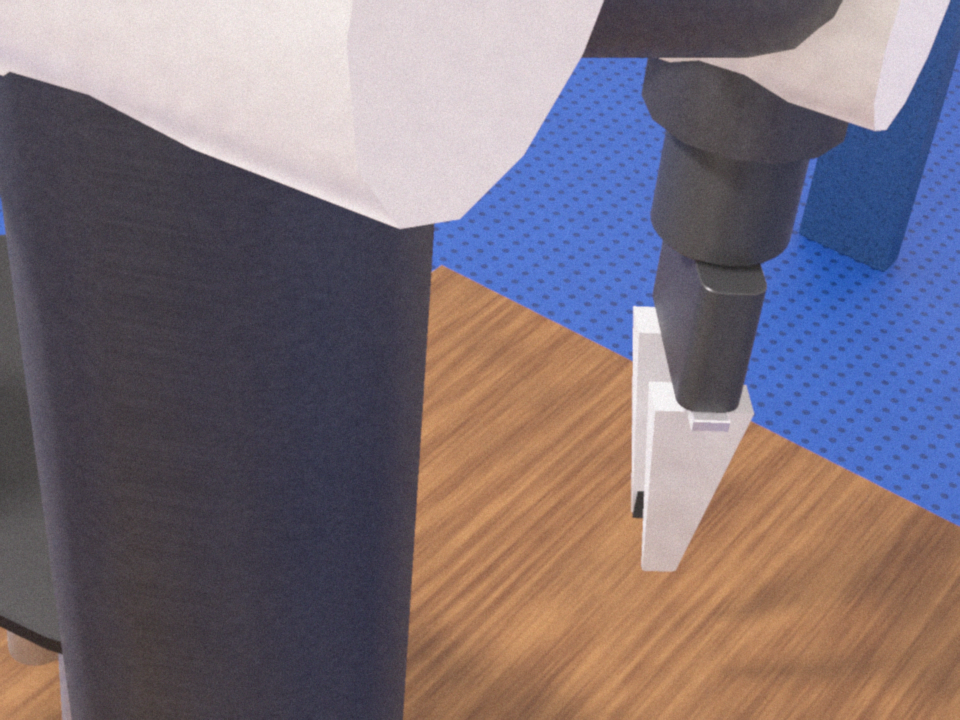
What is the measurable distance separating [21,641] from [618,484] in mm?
343

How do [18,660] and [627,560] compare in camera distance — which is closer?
[18,660]

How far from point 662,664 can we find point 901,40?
39.3 centimetres

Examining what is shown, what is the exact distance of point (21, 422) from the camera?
2.198ft

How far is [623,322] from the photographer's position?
252.2 cm

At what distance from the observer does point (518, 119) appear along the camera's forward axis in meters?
0.315

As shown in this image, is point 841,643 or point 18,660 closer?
point 18,660

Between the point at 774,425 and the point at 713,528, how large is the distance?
4.563 feet

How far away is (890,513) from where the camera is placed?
3.400ft

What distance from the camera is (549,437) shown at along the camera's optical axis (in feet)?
3.471

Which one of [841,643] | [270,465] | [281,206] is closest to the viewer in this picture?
[281,206]

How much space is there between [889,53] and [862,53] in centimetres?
1.1

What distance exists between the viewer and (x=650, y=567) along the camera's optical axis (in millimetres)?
856

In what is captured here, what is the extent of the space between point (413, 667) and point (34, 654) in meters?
0.185

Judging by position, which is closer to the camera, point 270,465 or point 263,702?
point 270,465

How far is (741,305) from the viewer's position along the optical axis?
0.731 metres

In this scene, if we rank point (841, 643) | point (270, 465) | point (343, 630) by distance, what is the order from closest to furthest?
point (270, 465), point (343, 630), point (841, 643)

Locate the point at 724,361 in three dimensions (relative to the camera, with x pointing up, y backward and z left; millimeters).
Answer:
(-1, -749, -100)

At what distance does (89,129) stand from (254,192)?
0.029 metres

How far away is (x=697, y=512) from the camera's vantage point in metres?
0.827

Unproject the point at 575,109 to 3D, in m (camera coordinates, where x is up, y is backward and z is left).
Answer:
(0.407, -2.962, -0.155)

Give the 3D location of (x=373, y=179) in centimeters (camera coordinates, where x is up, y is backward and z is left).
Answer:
(2.7, -26.9, 1.6)

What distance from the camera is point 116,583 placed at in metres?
0.378
